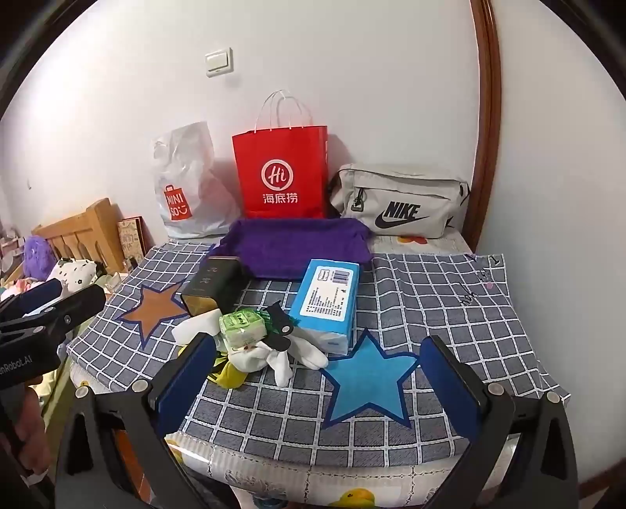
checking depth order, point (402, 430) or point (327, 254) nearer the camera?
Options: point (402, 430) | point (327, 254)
point (402, 430)
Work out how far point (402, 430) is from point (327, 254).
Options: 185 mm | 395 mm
395 mm
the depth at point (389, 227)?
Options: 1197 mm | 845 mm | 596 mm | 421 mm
596 mm
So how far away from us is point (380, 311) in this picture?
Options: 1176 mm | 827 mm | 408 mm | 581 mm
408 mm
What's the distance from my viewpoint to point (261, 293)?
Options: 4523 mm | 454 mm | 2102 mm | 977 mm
454 mm
